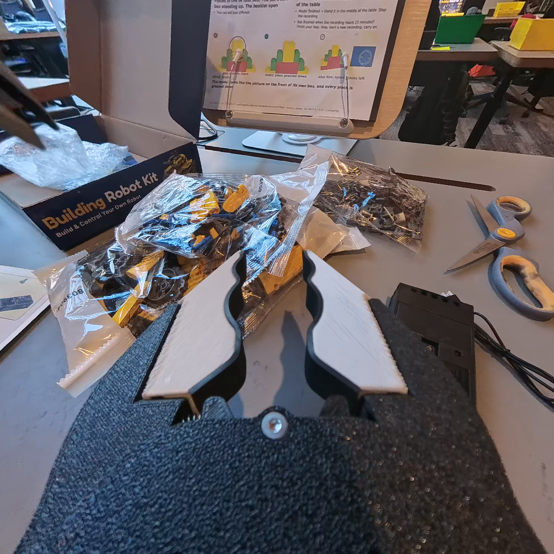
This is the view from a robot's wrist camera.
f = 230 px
The point at 464,289 and the point at 394,201: distance (mm)?
Answer:
around 127 mm
The point at 489,222 and the point at 302,62: distance (mm)?
Answer:
around 351 mm
The point at 330,97 and the point at 166,166: distance (mm)?
Answer:
around 269 mm
Which has the larger depth value, the point at 489,222 or the point at 464,289?
Answer:
the point at 489,222
Which of the point at 330,97 and the point at 394,201 is the camera farther from?
Answer:
the point at 330,97
